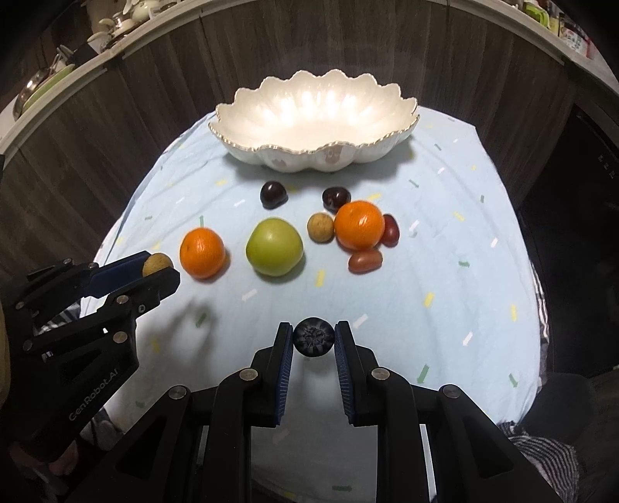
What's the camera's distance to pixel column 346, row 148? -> Around 20.4 cm.
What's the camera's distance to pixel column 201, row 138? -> Around 35.4 cm.
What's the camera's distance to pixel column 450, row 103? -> Around 43.2 cm.
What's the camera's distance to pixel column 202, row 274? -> Around 20.0 cm.
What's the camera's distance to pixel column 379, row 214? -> Around 19.6 cm.
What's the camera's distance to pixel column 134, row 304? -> Around 9.8 cm.
